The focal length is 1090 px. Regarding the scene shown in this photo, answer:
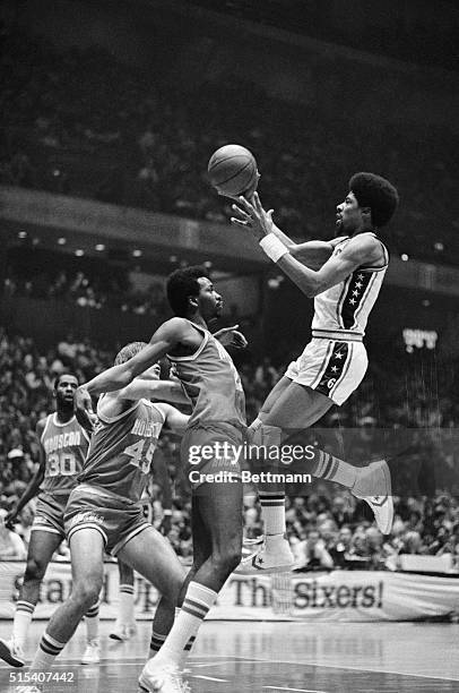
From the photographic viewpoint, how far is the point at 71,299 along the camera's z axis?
21.7 metres

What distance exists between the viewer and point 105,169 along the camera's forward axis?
2272cm

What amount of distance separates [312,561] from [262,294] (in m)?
7.87

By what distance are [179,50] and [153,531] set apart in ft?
62.4

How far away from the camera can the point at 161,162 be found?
77.6 feet

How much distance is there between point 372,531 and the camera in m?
16.1

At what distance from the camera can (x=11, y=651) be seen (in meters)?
8.20

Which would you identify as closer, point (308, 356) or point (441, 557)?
point (308, 356)

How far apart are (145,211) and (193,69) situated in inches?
154

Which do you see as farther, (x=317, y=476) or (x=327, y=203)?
(x=327, y=203)

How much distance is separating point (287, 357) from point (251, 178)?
14.9 meters

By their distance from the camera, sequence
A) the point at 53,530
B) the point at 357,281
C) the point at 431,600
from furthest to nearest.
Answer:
the point at 431,600, the point at 53,530, the point at 357,281

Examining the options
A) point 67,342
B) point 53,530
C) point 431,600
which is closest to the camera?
point 53,530

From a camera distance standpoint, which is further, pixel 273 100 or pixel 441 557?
pixel 273 100

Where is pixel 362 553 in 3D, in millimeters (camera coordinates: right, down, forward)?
(1906, 2960, 15578)

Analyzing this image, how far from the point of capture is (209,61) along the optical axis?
79.0 feet

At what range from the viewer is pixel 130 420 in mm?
6660

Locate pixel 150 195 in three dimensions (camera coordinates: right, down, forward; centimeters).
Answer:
(-164, -315, 2269)

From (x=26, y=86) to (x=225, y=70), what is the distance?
14.6 ft

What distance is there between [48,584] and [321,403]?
809cm

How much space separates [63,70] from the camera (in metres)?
23.5

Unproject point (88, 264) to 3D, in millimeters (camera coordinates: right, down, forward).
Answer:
(-2903, -1690, 22391)

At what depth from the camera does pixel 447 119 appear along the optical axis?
22.1 m
